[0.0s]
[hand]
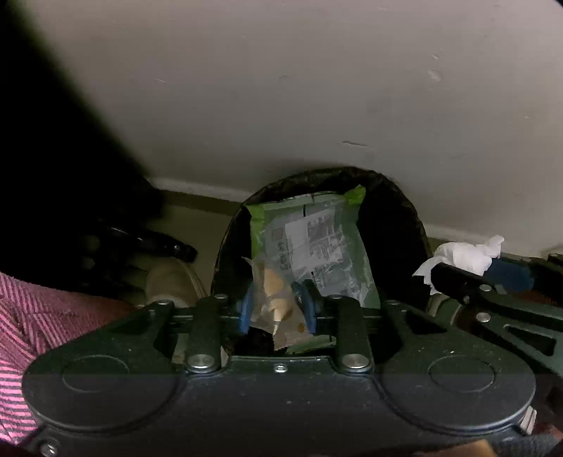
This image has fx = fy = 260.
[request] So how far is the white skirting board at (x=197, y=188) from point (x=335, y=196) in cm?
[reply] 25.9 cm
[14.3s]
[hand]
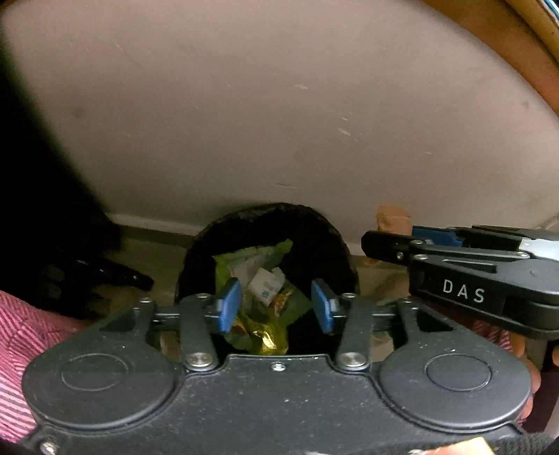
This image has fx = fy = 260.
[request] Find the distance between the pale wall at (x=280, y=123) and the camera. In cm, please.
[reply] 25.3 cm
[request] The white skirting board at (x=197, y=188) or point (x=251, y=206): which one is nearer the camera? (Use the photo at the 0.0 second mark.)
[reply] point (x=251, y=206)
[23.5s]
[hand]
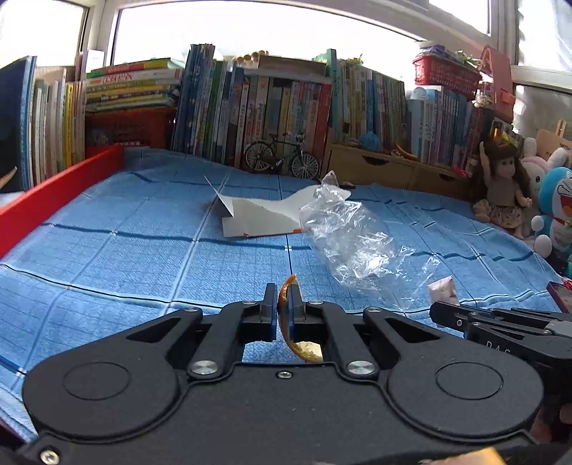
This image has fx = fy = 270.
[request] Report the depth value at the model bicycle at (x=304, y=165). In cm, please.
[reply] 62.6 cm
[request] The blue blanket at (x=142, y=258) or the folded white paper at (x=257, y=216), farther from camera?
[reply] the folded white paper
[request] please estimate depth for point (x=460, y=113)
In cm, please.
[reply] 61.8 cm
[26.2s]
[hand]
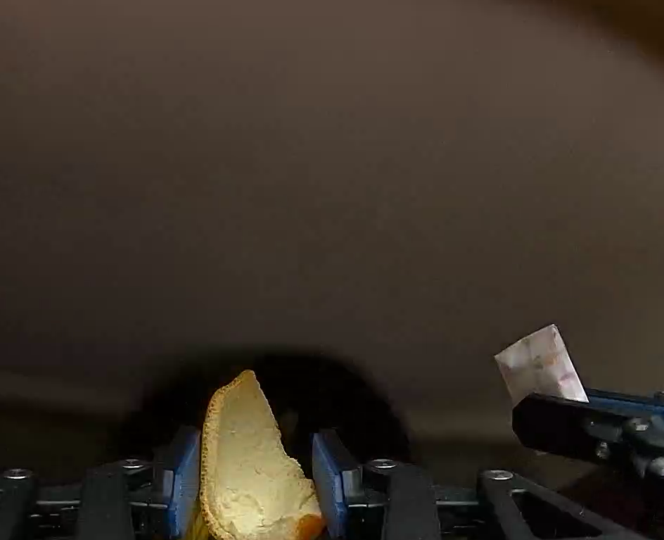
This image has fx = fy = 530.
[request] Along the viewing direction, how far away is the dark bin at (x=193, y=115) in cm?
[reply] 26.8 cm
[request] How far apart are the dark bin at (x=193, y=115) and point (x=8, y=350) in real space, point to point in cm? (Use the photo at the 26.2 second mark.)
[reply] 35.5 cm
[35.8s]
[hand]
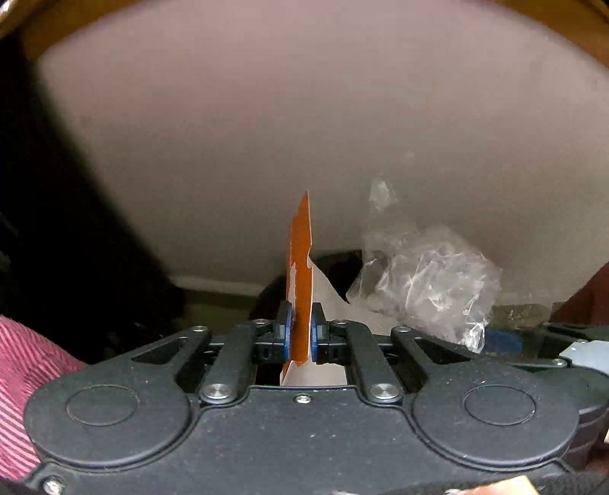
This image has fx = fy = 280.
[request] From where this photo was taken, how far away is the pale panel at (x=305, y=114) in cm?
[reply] 23.7 cm
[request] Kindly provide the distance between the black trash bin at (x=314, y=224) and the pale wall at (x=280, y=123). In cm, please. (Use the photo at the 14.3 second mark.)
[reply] 20.7 cm
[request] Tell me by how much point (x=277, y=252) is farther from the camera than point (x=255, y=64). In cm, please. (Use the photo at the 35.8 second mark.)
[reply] 24.1 cm
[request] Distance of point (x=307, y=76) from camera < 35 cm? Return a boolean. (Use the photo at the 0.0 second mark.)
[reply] true
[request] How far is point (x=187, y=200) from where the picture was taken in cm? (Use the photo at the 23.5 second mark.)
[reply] 41.4 cm
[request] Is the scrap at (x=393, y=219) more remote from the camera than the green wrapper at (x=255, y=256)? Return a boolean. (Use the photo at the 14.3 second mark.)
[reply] false
